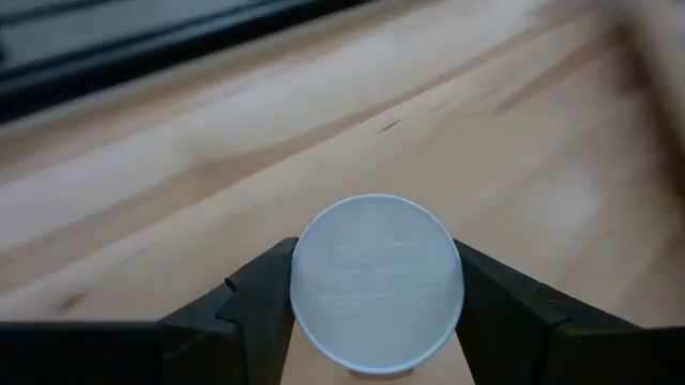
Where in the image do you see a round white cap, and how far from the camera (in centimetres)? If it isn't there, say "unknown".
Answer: (377,285), 9 cm
